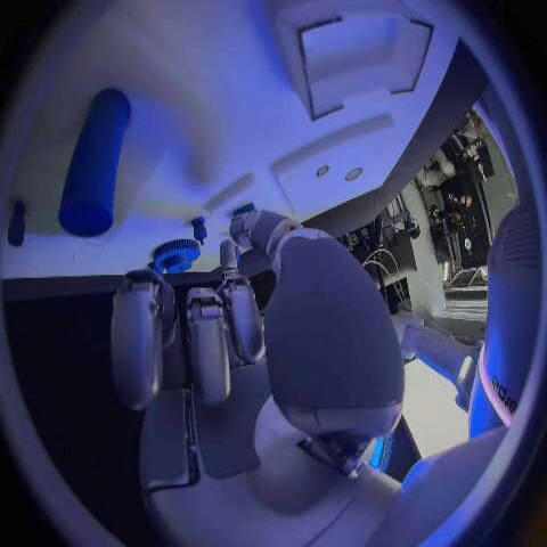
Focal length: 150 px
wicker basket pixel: No wicker basket in this image
